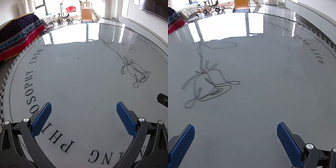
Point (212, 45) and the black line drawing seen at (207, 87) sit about 5 in from each other.
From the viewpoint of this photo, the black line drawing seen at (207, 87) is 6 in away.
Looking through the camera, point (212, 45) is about 9 in away.
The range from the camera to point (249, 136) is 4 in.
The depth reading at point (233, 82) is 6 in.
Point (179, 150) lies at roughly 2 in from the camera.
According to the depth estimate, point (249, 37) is 10 in from the camera.
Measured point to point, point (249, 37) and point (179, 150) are 10 in apart.
